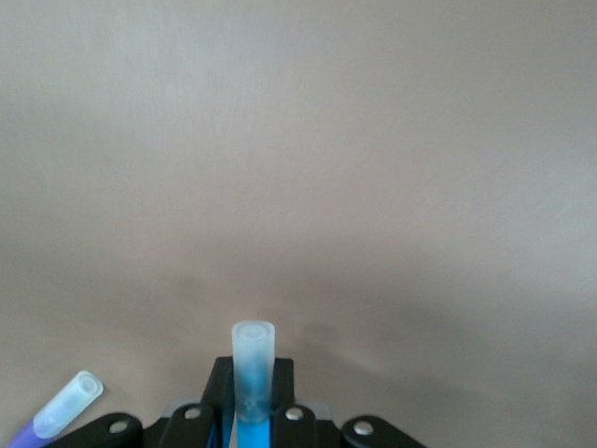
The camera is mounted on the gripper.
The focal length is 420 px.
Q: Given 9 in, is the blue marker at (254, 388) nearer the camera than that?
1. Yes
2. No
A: 1.
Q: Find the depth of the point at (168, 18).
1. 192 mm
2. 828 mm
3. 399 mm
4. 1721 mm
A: 1.
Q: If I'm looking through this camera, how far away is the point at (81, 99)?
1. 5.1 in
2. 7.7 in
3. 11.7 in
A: 2.
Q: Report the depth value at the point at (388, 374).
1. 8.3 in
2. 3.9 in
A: 1.
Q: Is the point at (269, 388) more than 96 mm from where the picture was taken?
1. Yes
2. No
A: 1.
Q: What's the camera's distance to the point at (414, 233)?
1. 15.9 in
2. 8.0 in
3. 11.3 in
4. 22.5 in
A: 2.
